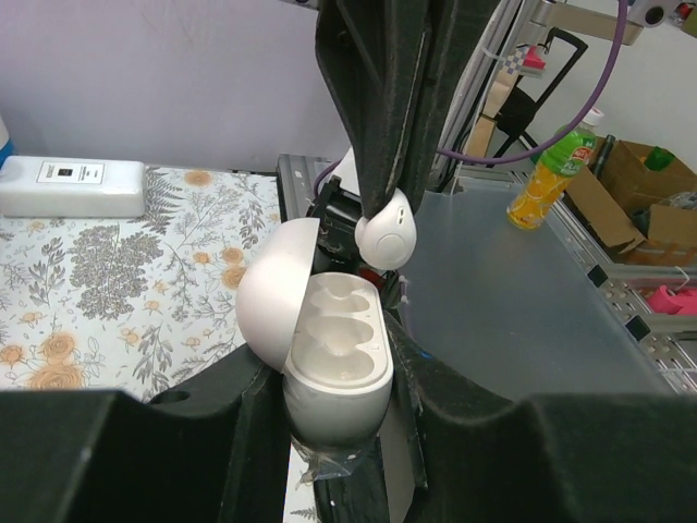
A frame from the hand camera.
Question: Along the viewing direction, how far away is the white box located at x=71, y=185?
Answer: about 0.527 meters

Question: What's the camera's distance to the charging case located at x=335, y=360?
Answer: about 0.091 meters

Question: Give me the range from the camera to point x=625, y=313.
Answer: about 0.672 meters

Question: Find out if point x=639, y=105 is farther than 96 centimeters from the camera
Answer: yes

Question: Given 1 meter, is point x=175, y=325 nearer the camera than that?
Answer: yes

